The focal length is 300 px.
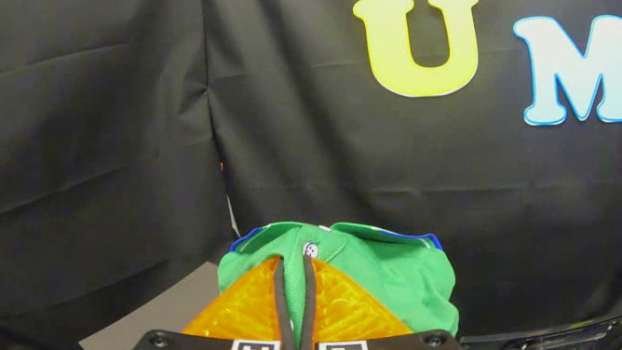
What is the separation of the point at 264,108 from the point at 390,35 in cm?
41.0

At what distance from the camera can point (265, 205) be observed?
0.927 meters

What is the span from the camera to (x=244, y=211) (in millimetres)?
952

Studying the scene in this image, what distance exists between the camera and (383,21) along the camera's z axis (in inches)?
25.12

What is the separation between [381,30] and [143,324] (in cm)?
85.5

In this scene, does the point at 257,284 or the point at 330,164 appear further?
the point at 330,164

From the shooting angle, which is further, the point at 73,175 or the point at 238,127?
the point at 238,127

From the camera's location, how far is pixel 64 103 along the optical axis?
1.713ft

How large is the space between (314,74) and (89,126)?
60.9 centimetres

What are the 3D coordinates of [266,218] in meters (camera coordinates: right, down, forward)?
(-0.138, 0.160, 0.940)

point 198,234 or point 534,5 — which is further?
point 198,234

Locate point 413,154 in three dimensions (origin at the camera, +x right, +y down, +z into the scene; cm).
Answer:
(26.4, -5.5, 73.7)

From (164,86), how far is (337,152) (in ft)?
1.755

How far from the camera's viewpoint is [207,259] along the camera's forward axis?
913 millimetres

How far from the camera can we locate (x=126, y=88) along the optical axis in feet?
2.139

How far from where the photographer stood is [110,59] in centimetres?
59.4

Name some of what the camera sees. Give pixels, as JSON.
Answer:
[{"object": "green garment", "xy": [392, 270]}, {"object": "dark appliance panel", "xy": [550, 349]}]

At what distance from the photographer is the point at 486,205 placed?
0.693 m
